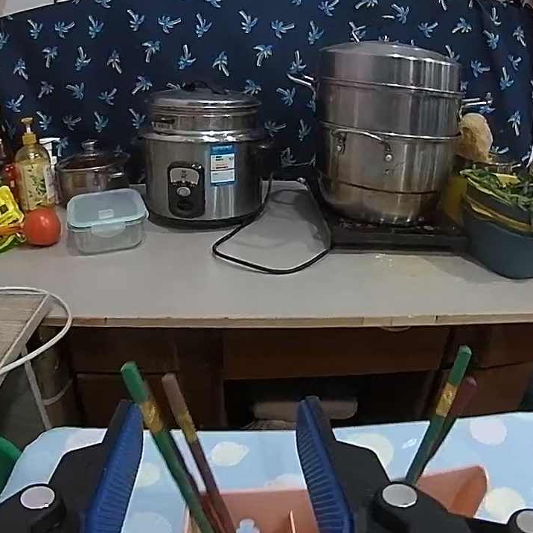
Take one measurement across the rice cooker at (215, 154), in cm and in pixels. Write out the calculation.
True size ≈ 24.2 cm
Edge pixels: (144, 154), (264, 154)
Size in pixels = 264 - 144 = 120 px
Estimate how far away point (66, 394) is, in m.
0.89
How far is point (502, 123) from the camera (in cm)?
92.6
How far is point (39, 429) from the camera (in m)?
0.72
